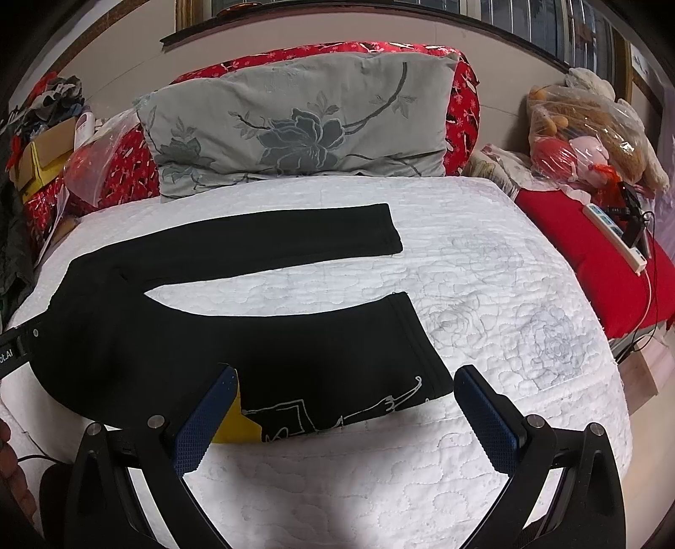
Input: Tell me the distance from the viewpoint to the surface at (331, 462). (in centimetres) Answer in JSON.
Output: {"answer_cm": 15.3}
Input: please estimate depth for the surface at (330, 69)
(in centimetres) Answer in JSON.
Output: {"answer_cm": 33.2}
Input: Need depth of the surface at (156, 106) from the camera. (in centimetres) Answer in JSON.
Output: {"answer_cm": 31.6}
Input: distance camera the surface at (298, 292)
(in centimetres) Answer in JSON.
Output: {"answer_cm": 25.6}
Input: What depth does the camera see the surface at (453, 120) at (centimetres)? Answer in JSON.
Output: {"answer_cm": 46.4}
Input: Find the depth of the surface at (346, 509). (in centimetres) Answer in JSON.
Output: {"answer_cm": 13.0}
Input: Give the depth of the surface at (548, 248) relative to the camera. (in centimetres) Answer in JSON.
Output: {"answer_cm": 32.2}
